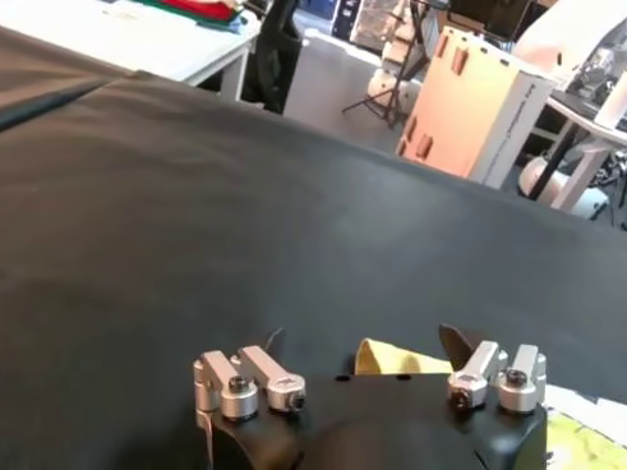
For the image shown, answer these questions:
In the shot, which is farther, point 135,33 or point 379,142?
point 379,142

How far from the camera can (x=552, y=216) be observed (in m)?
0.492

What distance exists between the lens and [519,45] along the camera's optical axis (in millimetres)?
2563

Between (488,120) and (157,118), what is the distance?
942 millimetres

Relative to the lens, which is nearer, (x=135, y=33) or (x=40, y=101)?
(x=40, y=101)

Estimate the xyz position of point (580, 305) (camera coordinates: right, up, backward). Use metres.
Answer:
(0.234, -0.062, -0.347)

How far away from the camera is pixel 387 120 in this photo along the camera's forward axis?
335.1cm

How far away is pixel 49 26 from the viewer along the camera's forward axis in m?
0.540

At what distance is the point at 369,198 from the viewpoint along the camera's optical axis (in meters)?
0.397

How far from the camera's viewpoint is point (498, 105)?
1054mm

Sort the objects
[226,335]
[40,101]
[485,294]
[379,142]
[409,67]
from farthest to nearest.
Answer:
[409,67] → [379,142] → [40,101] → [485,294] → [226,335]

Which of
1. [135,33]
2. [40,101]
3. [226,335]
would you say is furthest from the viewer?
[135,33]

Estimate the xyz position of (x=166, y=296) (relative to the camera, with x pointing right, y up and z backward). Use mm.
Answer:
(-81, -34, -239)

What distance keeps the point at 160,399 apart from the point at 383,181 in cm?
30.9

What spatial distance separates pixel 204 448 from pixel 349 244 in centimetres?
18.5

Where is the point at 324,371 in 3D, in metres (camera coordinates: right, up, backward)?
(0.007, -0.073, -0.226)

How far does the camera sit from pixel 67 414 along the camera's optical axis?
175 millimetres

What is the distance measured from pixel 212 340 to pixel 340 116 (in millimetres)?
3101

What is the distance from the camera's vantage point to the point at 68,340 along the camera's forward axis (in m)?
0.202

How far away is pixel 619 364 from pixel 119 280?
13.82 inches

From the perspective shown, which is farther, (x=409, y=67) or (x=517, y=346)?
(x=409, y=67)

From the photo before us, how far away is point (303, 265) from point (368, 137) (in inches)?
110.43

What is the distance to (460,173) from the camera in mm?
1204
